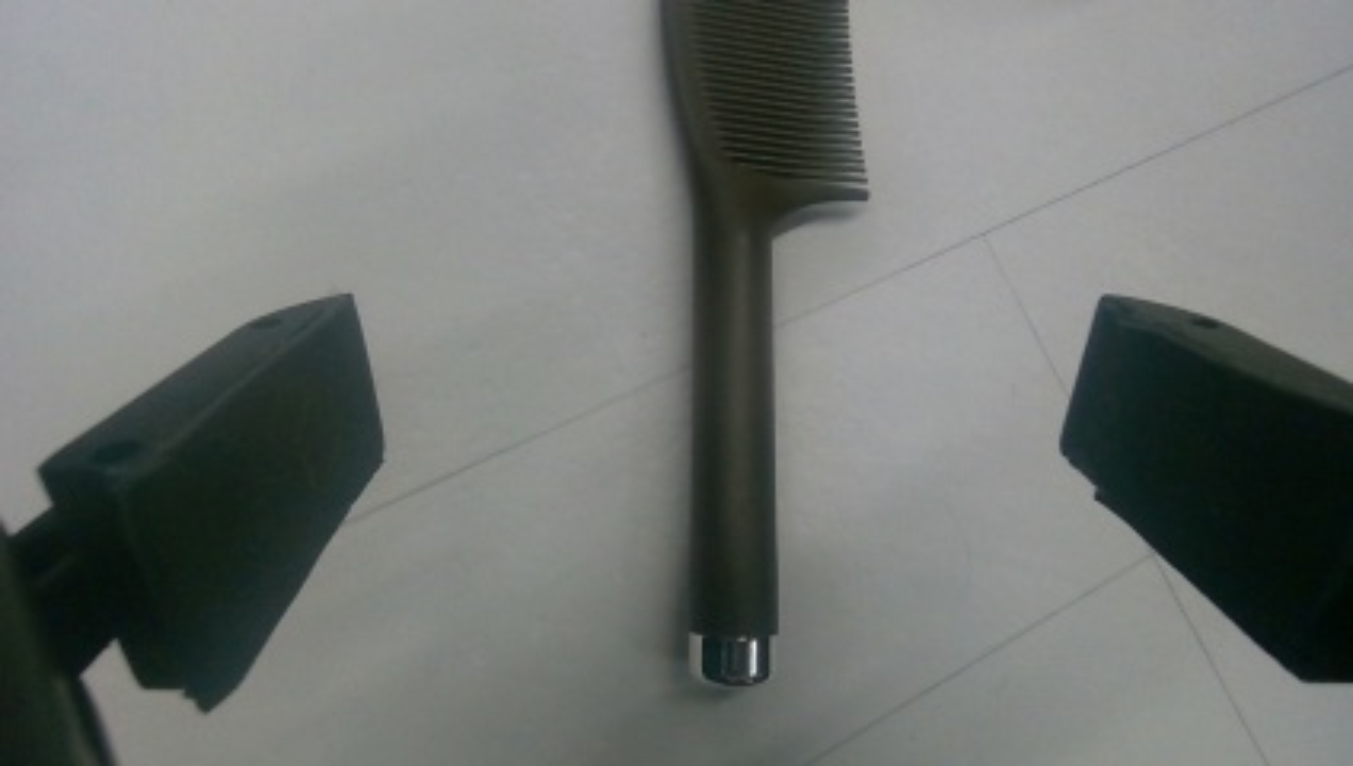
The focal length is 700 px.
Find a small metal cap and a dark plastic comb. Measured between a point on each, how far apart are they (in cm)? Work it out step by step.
Small metal cap: pixel (729, 659), depth ≈ 14.7 cm
Dark plastic comb: pixel (757, 55), depth ≈ 17.7 cm
Difference across the image ≈ 14.3 cm
Depth difference = 17.7 − 14.7 = 3.0 cm
Total distance = √(difference across the image² + depth difference²) = √(14.3² + 3.0²) = 14.6 cm
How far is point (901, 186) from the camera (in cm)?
18.3
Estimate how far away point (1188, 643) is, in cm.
17.3
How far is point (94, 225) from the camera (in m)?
0.16
